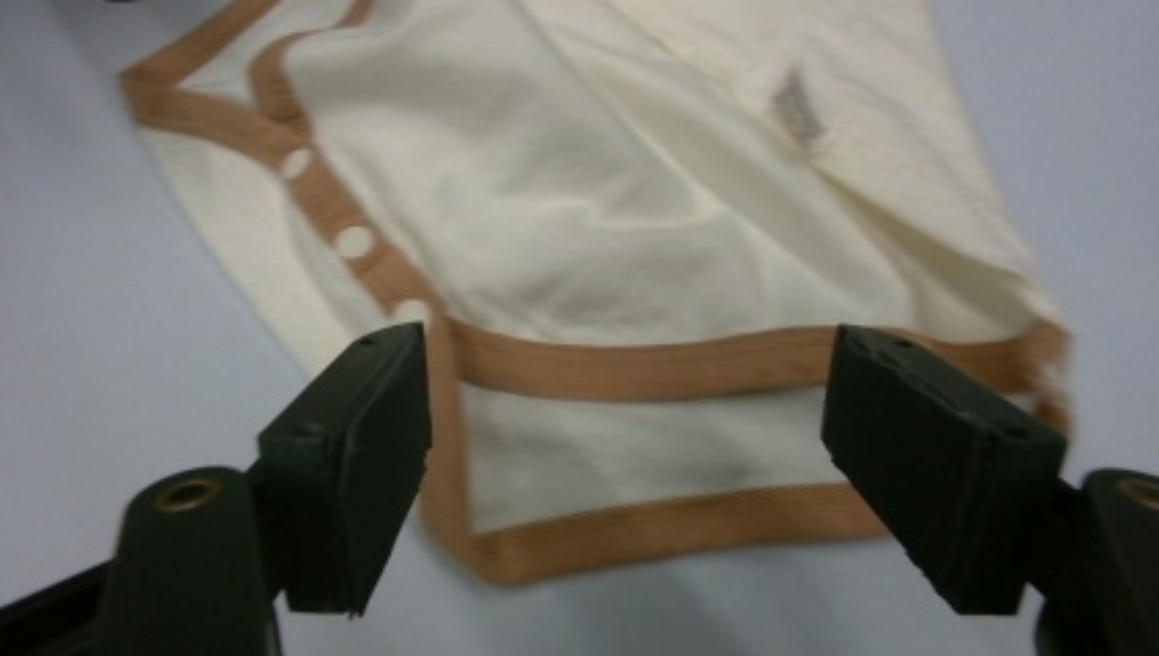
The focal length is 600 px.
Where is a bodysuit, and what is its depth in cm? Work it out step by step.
Position in the image: (616, 176)
Edges: (247, 293), (1045, 293)
Apparent span = 1045 - 247 = 798 px
Physical span ~ 19.2 cm
Depth = focal length * physical span / apparent span = 600 * 19.2 / 798 = 14.4 cm
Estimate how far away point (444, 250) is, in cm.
14.8
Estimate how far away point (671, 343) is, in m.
0.137
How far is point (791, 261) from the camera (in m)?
0.144
